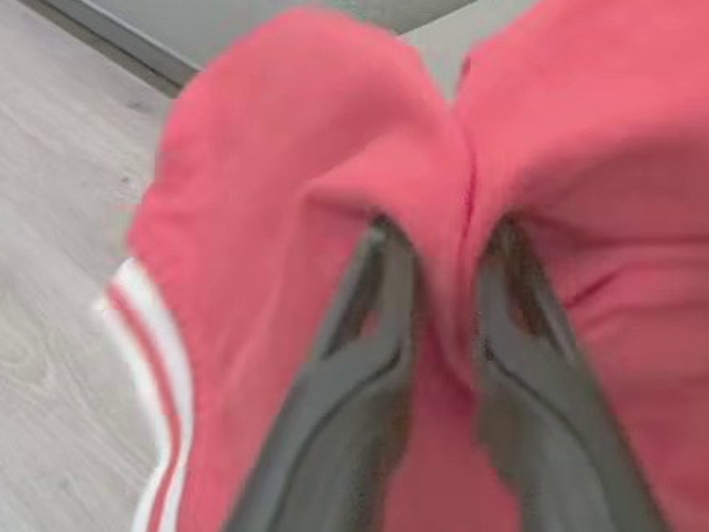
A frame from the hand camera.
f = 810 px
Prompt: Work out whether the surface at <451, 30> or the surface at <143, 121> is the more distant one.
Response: Comparing the surface at <143, 121> and the surface at <451, 30>, the more distant object is the surface at <143, 121>.

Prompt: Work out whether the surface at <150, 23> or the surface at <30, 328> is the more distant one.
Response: Comparing the surface at <30, 328> and the surface at <150, 23>, the more distant object is the surface at <150, 23>.

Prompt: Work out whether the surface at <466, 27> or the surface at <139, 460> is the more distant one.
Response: Comparing the surface at <139, 460> and the surface at <466, 27>, the more distant object is the surface at <139, 460>.

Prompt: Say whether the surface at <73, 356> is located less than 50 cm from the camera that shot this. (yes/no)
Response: no

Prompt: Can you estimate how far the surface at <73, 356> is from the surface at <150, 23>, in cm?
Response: The actual distance between the surface at <150, 23> and the surface at <73, 356> is close to 50.3 cm.

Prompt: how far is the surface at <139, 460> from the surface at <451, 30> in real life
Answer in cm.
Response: The surface at <139, 460> lies at a distance from the surface at <451, 30> of about 47.4 cm.

